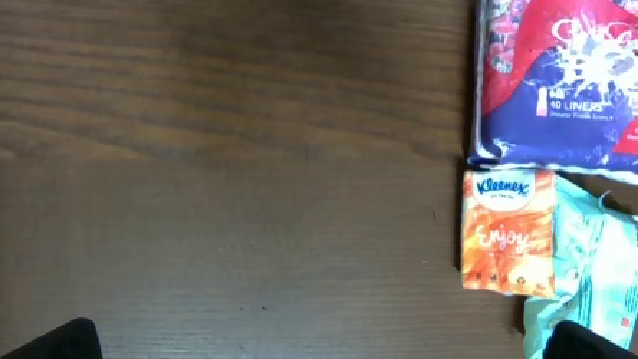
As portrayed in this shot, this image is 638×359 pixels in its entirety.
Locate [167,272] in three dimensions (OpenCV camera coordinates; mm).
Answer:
(-91, 56, 279)

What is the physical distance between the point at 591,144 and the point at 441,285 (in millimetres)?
123

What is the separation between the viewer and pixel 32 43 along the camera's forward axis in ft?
0.912

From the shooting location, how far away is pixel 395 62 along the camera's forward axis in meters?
0.312

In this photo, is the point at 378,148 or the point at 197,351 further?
the point at 378,148

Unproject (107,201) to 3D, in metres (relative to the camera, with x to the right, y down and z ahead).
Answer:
(-0.126, 0.013, 0.277)

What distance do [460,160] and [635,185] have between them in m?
0.135

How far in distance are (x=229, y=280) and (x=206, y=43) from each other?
148 millimetres

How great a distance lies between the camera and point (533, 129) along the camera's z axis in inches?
10.40

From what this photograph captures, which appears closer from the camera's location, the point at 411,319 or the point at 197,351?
the point at 197,351

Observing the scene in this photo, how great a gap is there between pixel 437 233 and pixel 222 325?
148mm

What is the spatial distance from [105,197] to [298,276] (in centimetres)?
12.5

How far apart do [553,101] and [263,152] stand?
0.567 feet

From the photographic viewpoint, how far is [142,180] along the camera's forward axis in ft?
0.922

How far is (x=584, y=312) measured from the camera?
28.2 centimetres

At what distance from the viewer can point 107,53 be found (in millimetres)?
284

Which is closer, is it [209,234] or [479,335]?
[209,234]

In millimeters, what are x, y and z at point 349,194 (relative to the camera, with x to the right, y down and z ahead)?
(20, 10, 299)

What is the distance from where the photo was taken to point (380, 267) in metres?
0.299

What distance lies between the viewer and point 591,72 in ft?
0.869

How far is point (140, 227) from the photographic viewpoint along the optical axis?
0.914ft
